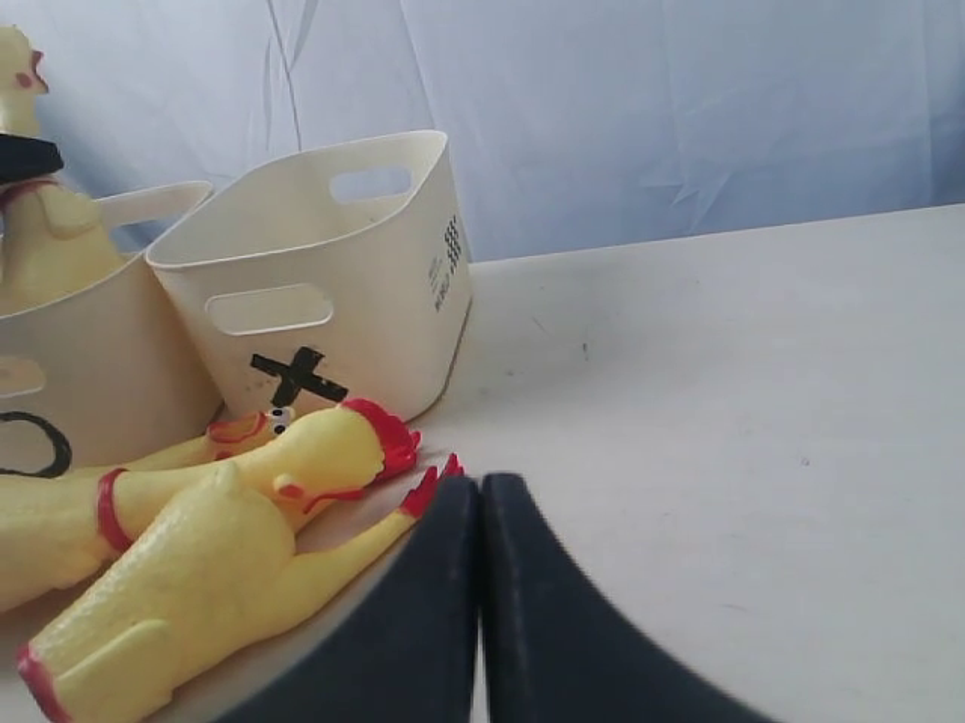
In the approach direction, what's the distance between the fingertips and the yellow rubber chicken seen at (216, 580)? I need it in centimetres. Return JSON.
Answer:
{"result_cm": 18.0}
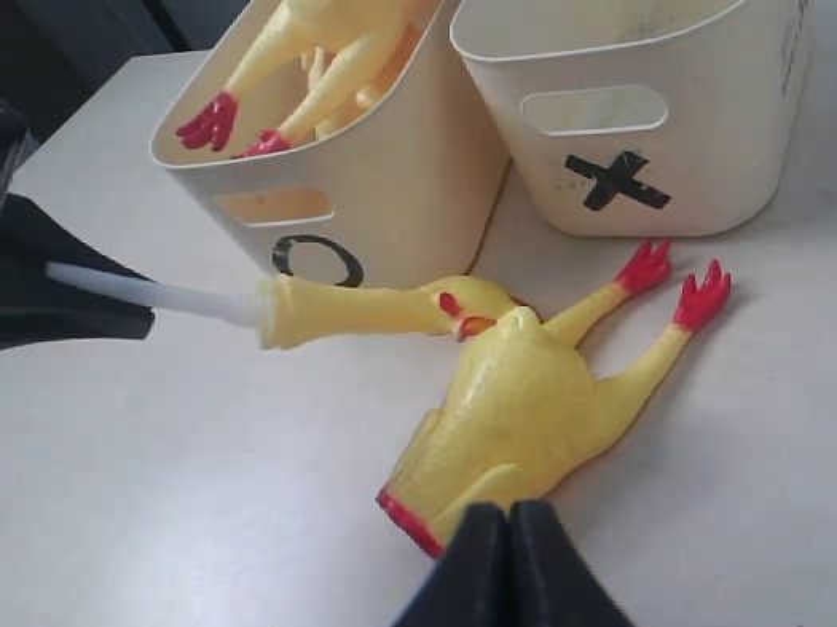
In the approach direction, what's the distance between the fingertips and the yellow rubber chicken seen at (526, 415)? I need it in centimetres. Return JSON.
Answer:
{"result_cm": 23.0}
